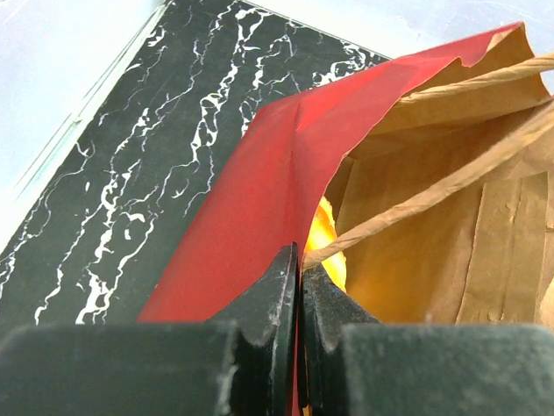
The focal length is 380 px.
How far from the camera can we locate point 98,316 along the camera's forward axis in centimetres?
35.8

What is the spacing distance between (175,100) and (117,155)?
0.10 metres

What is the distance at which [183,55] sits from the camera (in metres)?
0.50

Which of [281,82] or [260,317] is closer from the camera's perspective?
[260,317]

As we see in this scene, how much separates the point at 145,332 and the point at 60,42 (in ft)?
1.52

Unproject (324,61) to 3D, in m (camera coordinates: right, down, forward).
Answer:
(0.069, -0.207, 0.534)

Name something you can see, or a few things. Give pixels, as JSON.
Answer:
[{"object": "twisted handle", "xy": [486, 164]}]

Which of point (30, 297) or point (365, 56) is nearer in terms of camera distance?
point (30, 297)

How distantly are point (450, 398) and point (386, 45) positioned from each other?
61.0 cm

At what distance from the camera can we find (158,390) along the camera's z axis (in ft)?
0.10

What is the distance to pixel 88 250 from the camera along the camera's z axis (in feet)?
1.25

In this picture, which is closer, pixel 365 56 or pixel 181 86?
pixel 181 86

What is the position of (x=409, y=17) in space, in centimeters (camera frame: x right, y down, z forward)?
(18.9, -27.0, 52.4)

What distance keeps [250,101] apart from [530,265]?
0.37 m

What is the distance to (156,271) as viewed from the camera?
38.2 centimetres

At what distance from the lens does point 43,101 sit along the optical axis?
0.41m

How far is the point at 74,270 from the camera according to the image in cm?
37.1

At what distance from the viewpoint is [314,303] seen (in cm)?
9.0
